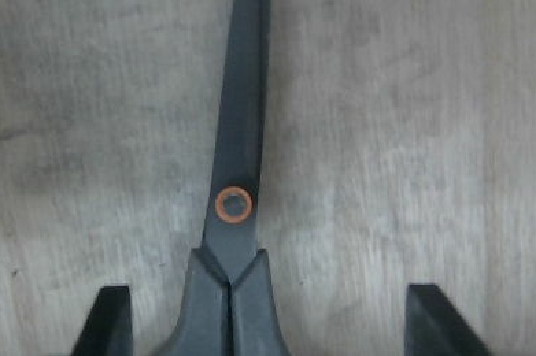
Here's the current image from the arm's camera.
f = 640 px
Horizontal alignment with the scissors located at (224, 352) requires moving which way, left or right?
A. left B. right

A.

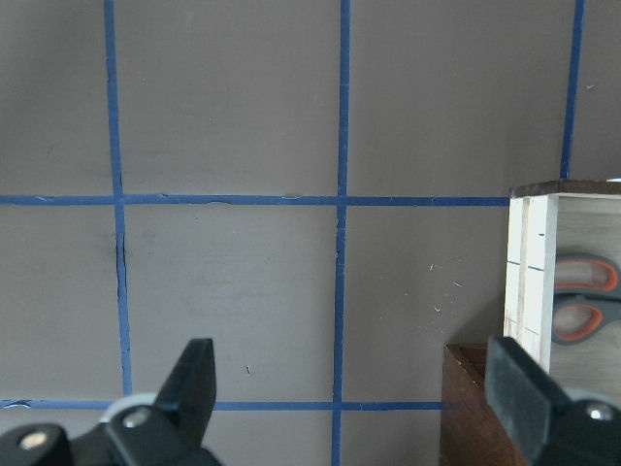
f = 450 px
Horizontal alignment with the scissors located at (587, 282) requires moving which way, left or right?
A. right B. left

A.

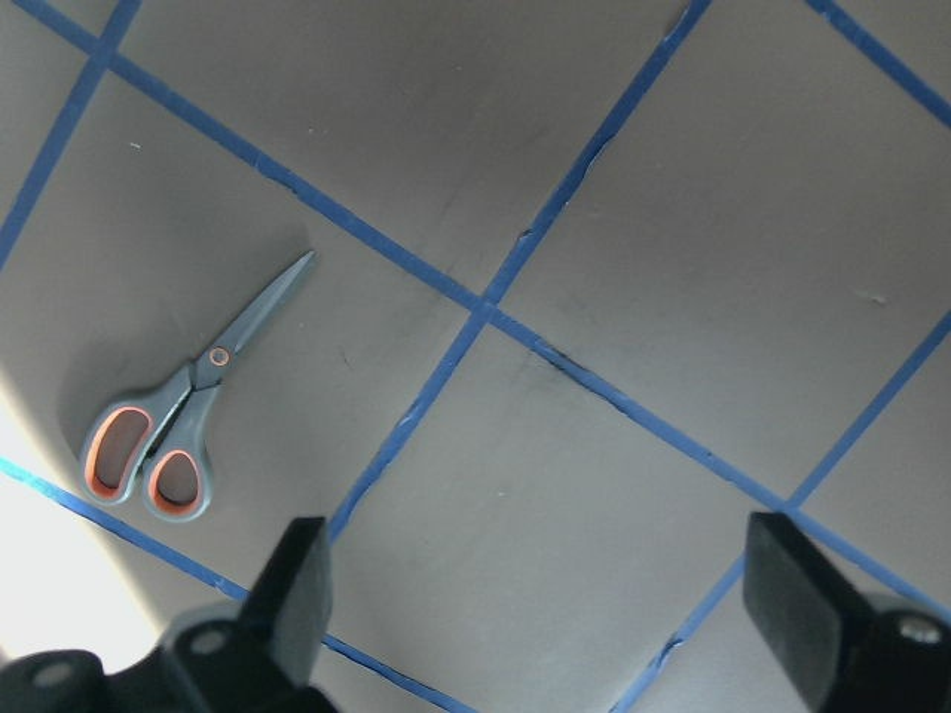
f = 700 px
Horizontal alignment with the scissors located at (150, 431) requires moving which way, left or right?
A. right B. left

B.

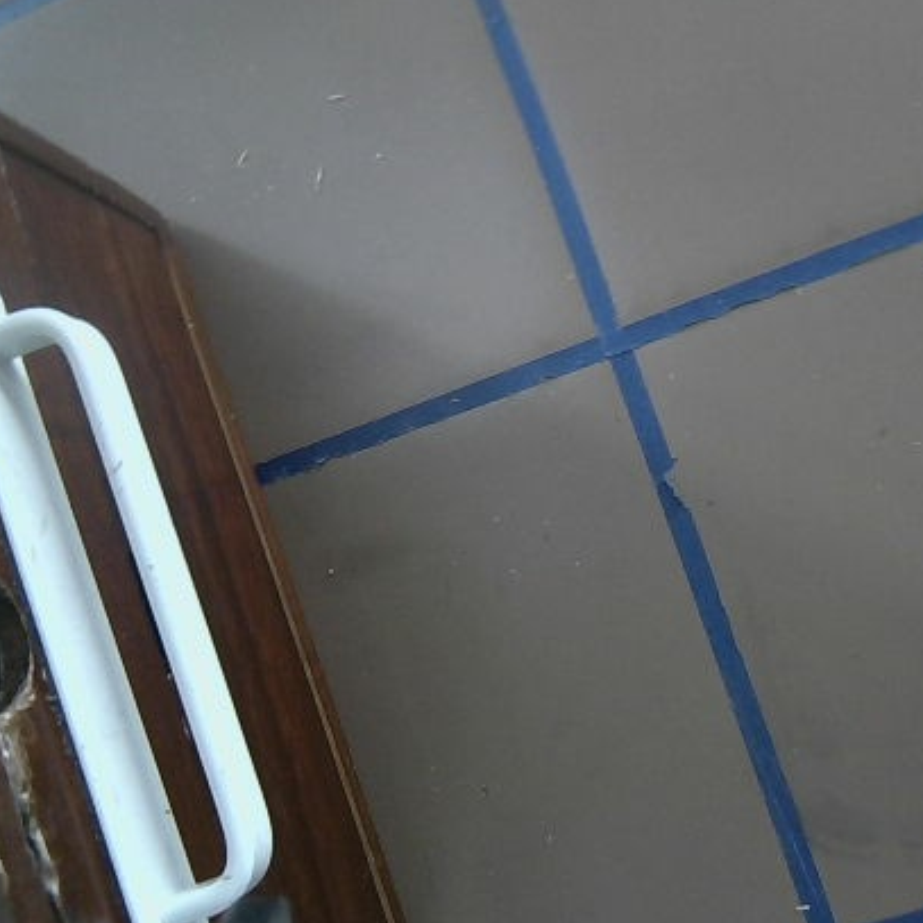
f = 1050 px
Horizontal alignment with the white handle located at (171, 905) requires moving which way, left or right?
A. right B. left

B.

